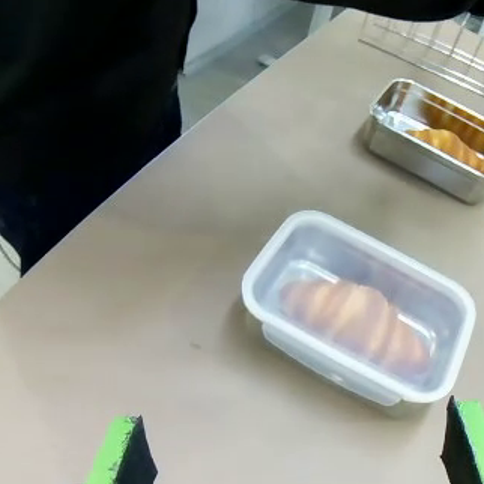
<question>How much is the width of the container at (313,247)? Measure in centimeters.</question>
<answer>That'd be about 13 centimeters.</answer>
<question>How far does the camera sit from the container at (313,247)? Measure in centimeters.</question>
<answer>Its depth is about 50 centimeters.</answer>
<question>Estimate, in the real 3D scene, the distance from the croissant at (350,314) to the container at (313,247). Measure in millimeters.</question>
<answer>Straight line: 79 millimeters.</answer>
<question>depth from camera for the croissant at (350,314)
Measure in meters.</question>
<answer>That's 0.46 meters.</answer>
